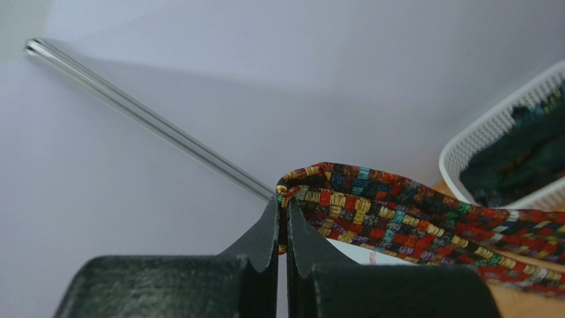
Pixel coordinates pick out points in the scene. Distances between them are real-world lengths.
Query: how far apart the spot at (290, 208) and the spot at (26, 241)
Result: approx. 75.9 cm
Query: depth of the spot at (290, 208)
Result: approx. 11.9 cm
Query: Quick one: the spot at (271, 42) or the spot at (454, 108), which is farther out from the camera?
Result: the spot at (454, 108)
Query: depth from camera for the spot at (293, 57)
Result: approx. 56.4 cm
